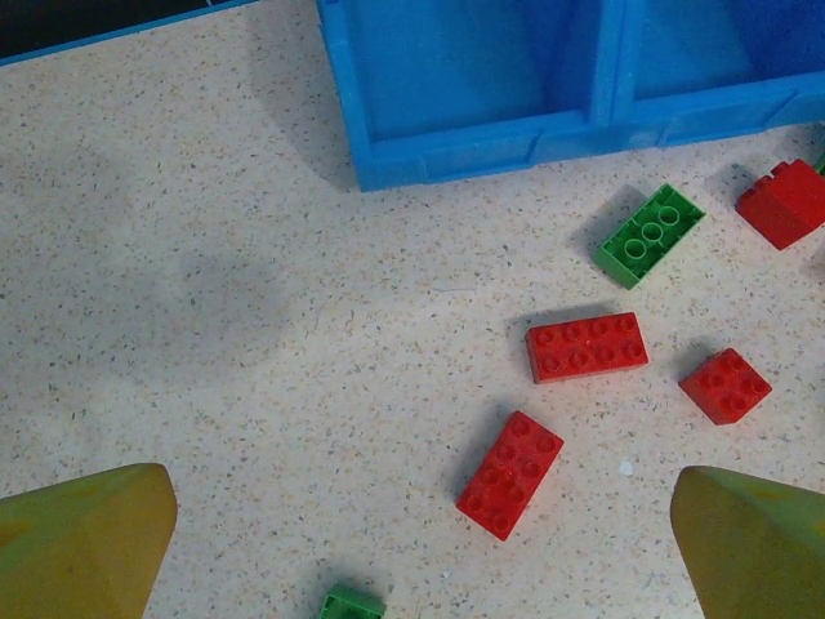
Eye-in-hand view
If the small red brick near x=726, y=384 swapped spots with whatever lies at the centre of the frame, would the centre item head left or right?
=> right
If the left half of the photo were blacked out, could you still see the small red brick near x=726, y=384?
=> yes
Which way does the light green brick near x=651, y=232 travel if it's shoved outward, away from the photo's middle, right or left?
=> right
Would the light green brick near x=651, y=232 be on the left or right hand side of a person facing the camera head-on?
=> left
